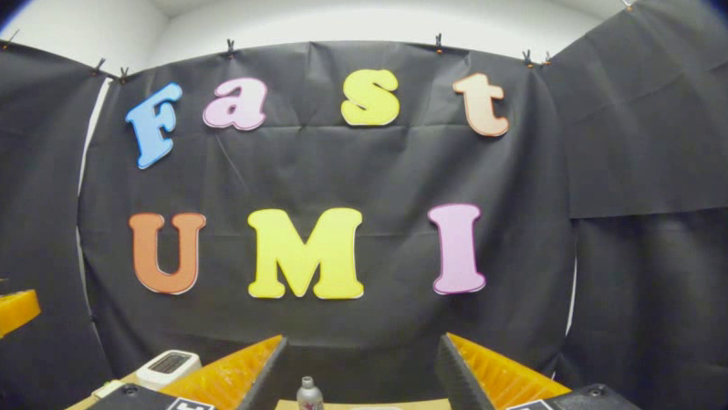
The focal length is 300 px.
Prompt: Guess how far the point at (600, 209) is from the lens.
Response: In this image, the depth of the point at (600, 209) is roughly 658 mm.

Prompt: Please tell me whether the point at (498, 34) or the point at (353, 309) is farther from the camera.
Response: Looking at the point at (498, 34) and the point at (353, 309), the one further back is the point at (498, 34).

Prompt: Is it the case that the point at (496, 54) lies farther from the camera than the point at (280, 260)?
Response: yes

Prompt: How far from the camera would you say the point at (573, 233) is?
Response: The point at (573, 233) appears at a camera distance of 780 mm.

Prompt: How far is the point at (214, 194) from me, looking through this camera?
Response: The camera's distance to the point at (214, 194) comes out to 873 mm.

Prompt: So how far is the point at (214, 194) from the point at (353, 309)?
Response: distance from the point at (214, 194) to the point at (353, 309) is roughly 600 mm

